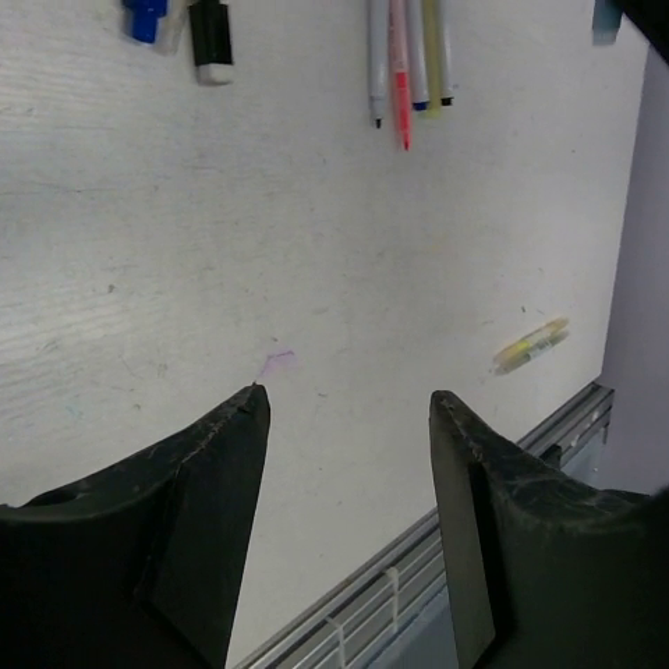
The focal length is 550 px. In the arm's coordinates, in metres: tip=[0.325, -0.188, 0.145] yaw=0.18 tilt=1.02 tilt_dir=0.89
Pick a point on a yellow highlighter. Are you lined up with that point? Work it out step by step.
Yellow highlighter: pixel (513, 351)
Where the gripper would land, going straight down: (114, 324)
Gap right in the image ~ 0.379 m
Gap up in the image ~ -0.105 m
Image right, in the arm's axes = (cos(yaw), sin(yaw)) = (cos(0.18), sin(0.18)) = (0.984, 0.179)
Image up, in the arm's axes = (-sin(yaw), cos(yaw)) = (-0.179, 0.984)
Move = gap right * image right + gap up * image up = 0.379 * (0.984, 0.179) + (-0.105) * (-0.179, 0.984) = (0.392, -0.035) m
Goal = tip + move = (0.325, -0.188) + (0.392, -0.035) = (0.717, -0.223) m
Distance to move = sqrt(0.392**2 + (-0.035)**2) = 0.394 m
Lined up (within 0.02 m)? 0.394 >= 0.02, so no
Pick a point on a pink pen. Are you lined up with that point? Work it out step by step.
Pink pen: pixel (399, 27)
Where the gripper would land, going straight down: (114, 324)
Gap right in the image ~ 0.175 m
Gap up in the image ~ 0.140 m
Image right, in the arm's axes = (cos(yaw), sin(yaw)) = (cos(0.18), sin(0.18)) = (0.984, 0.179)
Image up, in the arm's axes = (-sin(yaw), cos(yaw)) = (-0.179, 0.984)
Move = gap right * image right + gap up * image up = 0.175 * (0.984, 0.179) + 0.140 * (-0.179, 0.984) = (0.147, 0.169) m
Goal = tip + move = (0.325, -0.188) + (0.147, 0.169) = (0.472, -0.019) m
Distance to move = sqrt(0.147**2 + 0.169**2) = 0.224 m
Lined up (within 0.02 m)? 0.224 >= 0.02, so no
